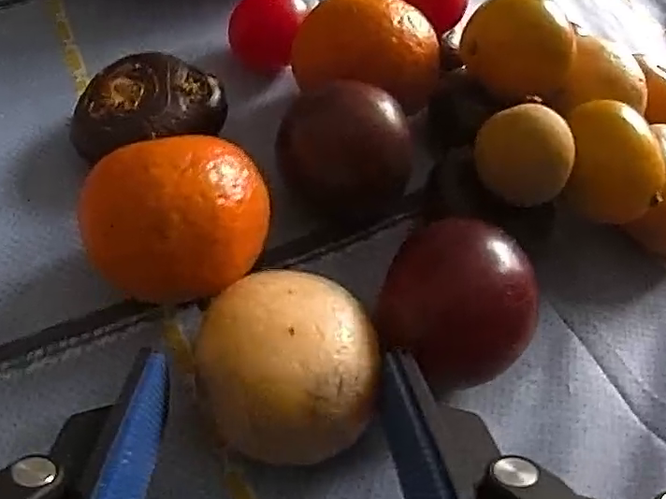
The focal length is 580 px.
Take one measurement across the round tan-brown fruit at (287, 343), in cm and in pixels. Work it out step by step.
Physical size ~ 4.3 cm
Endpoints: (287, 270), (287, 464)
Size in the image = 464 - 270 = 194 px
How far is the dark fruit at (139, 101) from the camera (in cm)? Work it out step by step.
Physical size ~ 4.7 cm
Endpoints: (72, 117), (220, 84)
Size in the image = sqrt((220 - 72)**2 + (117 - 84)**2) = 152 px
Depth = focal length * physical size / size in the image = 580 * 4.7 / 152 = 17.9 cm
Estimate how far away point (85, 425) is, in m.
0.088
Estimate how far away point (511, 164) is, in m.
0.139
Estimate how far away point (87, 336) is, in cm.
14.2
